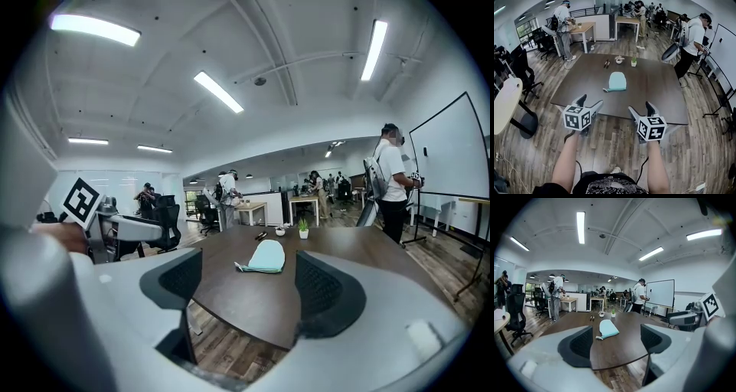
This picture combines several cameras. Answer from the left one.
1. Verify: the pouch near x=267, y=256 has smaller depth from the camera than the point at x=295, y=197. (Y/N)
Y
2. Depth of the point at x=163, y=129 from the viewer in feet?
10.7
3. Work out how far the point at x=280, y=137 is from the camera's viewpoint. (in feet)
9.5
